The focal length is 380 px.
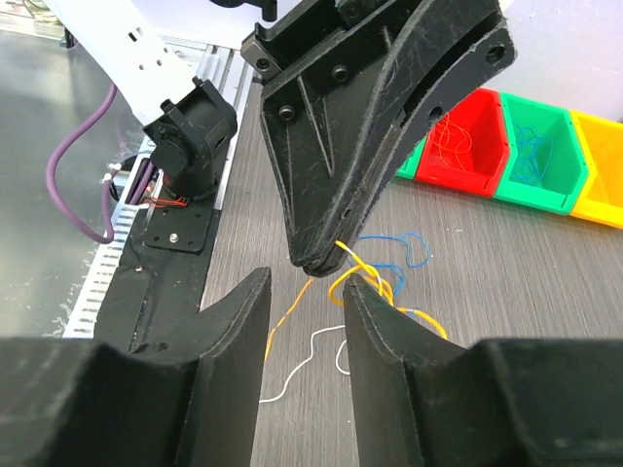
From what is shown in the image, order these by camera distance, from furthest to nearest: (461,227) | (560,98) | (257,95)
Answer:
(560,98) > (257,95) > (461,227)

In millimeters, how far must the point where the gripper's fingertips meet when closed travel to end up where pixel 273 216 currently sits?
362

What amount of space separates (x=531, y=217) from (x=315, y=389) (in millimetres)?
424

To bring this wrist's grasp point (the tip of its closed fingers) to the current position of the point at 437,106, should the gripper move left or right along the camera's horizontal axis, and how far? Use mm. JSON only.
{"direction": "right", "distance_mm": 54}

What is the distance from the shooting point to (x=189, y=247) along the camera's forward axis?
1.490ft

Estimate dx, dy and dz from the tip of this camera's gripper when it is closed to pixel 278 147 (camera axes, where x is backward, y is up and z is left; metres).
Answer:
(-0.018, 0.056, 0.012)

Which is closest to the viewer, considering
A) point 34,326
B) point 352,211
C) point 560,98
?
point 352,211

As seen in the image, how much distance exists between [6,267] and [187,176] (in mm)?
218

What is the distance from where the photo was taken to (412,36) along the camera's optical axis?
0.437 feet

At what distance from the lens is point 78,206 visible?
46.3 cm

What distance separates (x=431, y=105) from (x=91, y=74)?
2.017ft

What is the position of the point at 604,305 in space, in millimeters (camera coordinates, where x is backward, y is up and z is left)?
(-519, -99, -401)

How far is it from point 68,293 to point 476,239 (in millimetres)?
518

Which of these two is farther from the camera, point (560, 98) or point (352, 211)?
point (560, 98)

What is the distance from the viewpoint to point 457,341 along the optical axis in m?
0.46

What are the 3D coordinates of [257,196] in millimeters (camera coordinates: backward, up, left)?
(-519, 50, 75)

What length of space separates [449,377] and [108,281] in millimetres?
452

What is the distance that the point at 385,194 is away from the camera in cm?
55.8

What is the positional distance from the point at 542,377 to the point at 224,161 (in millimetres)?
536

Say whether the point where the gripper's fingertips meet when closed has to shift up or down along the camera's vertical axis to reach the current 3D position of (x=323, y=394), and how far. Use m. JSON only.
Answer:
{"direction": "down", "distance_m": 0.152}

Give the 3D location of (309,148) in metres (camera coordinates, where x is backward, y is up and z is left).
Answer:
(-0.162, 0.036, 0.002)

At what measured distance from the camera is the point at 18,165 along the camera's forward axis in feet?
1.57

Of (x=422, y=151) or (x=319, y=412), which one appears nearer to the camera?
(x=319, y=412)

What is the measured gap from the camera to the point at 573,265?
548 millimetres

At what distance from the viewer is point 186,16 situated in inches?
24.97

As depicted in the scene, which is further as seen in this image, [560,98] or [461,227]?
[560,98]

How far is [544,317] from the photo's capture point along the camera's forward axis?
494 mm
